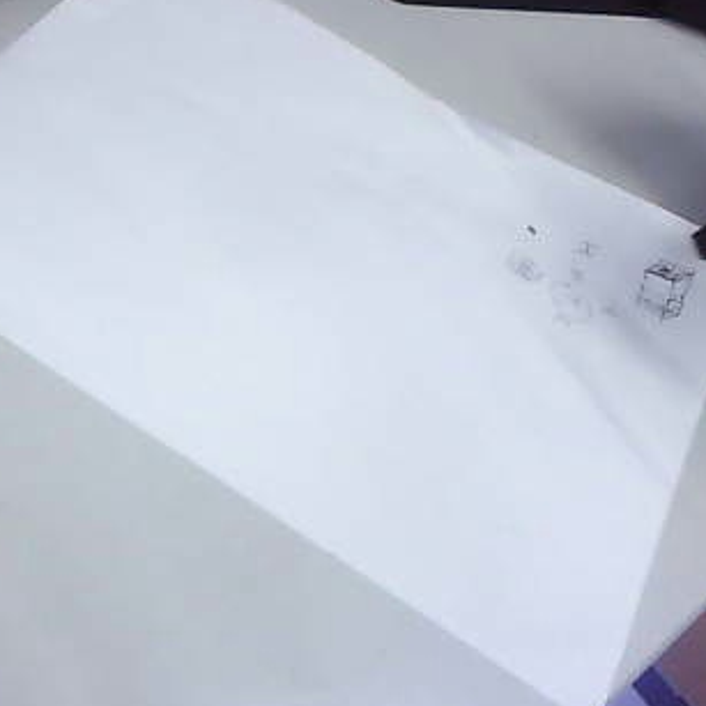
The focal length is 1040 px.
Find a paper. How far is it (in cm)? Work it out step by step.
Pixel: (444, 350)
Opposite edges: (4, 55), (669, 491)
Apparent size = sqrt((669 - 4)^2 + (491 - 55)^2) = 795 px
Actual size: about 29.2 cm
Depth = focal length * actual size / apparent size = 1040 * 29.2 / 795 = 38.2 cm
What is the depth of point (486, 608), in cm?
32.6
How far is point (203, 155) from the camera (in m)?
0.396
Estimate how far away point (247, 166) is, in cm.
40.0
